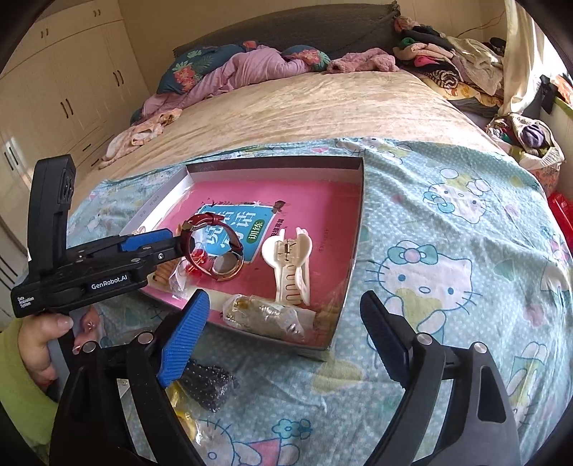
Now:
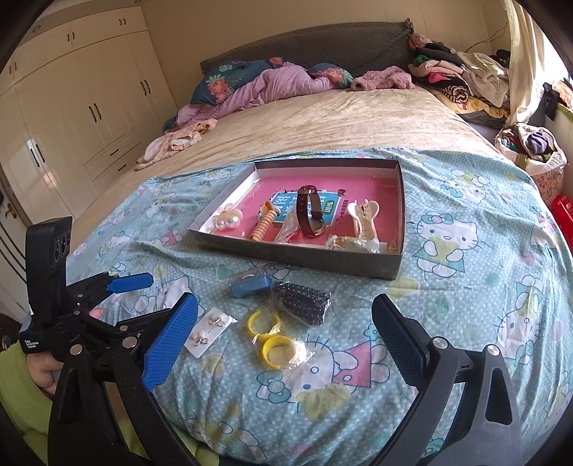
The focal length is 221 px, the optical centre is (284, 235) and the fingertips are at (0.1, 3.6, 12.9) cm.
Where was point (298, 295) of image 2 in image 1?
[188, 372]
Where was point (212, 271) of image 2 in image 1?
[122, 314]
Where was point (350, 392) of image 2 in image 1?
out of view
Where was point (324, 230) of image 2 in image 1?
[240, 269]
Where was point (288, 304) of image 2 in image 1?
[182, 380]
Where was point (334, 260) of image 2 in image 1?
[236, 331]
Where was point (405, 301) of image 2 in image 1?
[337, 396]
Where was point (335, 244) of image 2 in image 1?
[235, 308]
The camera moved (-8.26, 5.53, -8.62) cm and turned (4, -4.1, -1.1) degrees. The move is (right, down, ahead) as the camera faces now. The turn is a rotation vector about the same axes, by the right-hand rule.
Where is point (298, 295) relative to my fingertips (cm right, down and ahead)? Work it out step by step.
Same point in image 1: (188, 372)
Lens distortion: too large to triangulate
Depth ≈ 22.1 cm
Right of the camera = (x - centre x) · depth / focal length = (298 - 284) · 22.1 / 221 = 1.4 cm
Down from the camera = (y - centre y) · depth / focal length = (295 - 235) · 22.1 / 221 = 6.0 cm
Offset = (right, down, depth) - fingertips = (1.4, 6.0, 22.1) - (0.1, 3.6, 12.9) = (1.3, 2.4, 9.2) cm
If I closed now, would that point be between the fingertips? no
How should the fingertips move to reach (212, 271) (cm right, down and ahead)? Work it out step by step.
Same point in image 1: (122, 314)
Lens distortion: too large to triangulate
Depth ≈ 29.3 cm
Right of the camera ≈ -10.0 cm
Down from the camera ≈ 5.0 cm
Offset = (right, down, depth) - fingertips = (-10.0, 5.0, 29.3) - (0.1, 3.6, 12.9) = (-10.1, 1.4, 16.4) cm
If I closed now, would that point be between the fingertips? no
